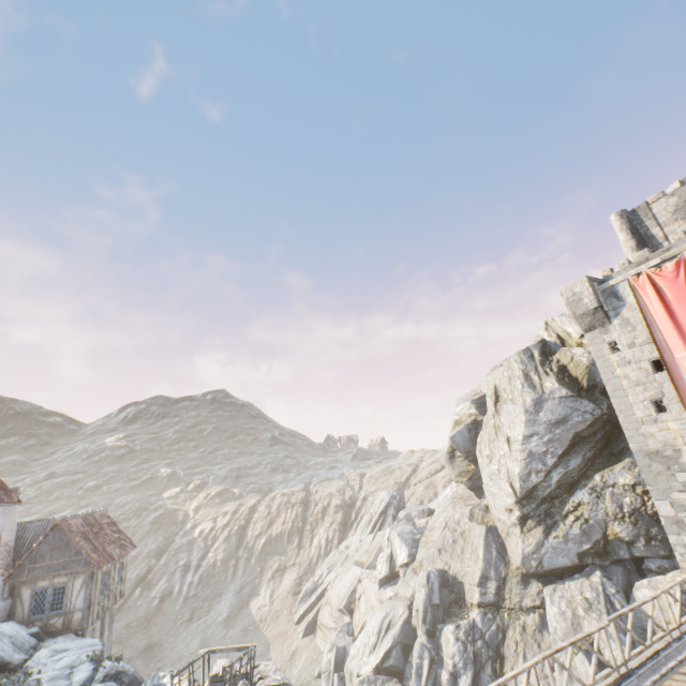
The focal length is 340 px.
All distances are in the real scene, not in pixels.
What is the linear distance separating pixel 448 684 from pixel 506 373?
2017 centimetres

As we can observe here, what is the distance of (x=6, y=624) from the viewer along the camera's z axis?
1723 centimetres

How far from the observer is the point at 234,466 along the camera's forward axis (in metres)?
79.7

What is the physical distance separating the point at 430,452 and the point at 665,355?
209 feet

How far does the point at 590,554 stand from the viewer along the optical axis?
19.5 meters

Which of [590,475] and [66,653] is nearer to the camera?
[66,653]

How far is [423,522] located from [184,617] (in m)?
28.6

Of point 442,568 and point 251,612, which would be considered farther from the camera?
point 251,612

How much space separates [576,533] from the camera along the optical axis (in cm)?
1986

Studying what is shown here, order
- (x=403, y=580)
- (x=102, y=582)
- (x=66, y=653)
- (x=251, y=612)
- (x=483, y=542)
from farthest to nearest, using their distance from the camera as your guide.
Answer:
1. (x=251, y=612)
2. (x=403, y=580)
3. (x=483, y=542)
4. (x=102, y=582)
5. (x=66, y=653)

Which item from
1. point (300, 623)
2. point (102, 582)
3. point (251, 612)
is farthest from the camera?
point (251, 612)

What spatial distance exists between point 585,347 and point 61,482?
92.0 metres

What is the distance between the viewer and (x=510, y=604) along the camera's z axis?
22141mm

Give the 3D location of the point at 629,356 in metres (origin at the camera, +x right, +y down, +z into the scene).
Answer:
(14.82, 0.69, 17.73)

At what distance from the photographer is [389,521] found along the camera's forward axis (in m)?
38.1

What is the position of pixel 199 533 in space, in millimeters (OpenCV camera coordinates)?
(-22059, 29329, 52875)

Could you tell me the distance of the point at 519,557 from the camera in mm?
21734

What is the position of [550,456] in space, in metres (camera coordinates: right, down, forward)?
(12.91, 7.04, 21.34)

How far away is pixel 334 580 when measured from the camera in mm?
38219

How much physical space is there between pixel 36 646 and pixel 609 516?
30.4m

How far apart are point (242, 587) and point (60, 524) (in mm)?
28939

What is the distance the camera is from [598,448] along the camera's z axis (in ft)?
67.1

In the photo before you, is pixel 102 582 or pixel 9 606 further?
pixel 102 582
